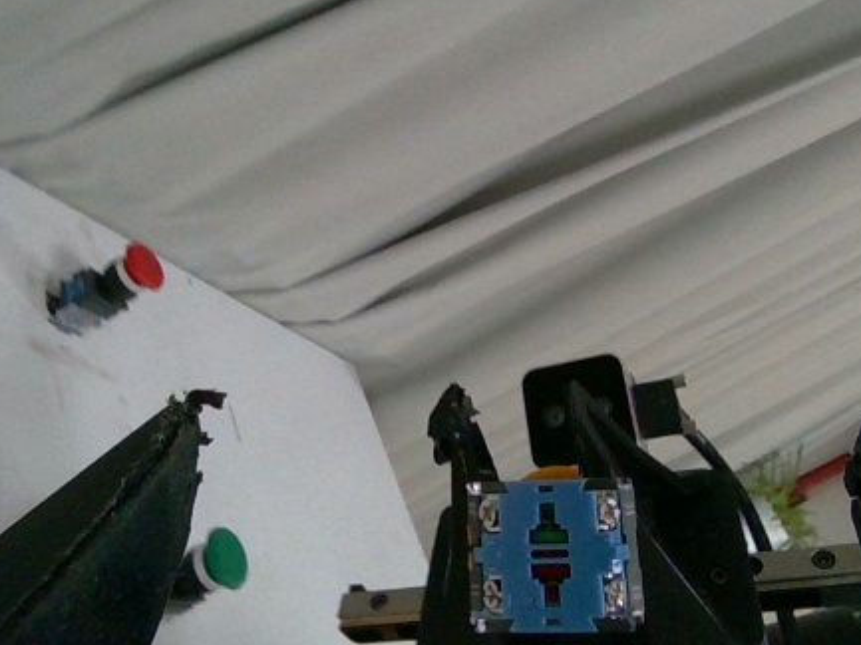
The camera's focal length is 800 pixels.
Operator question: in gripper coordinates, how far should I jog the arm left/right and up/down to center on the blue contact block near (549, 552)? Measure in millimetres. 12 millimetres right, 64 millimetres down.
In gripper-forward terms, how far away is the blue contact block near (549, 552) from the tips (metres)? Roughly 0.028 metres.
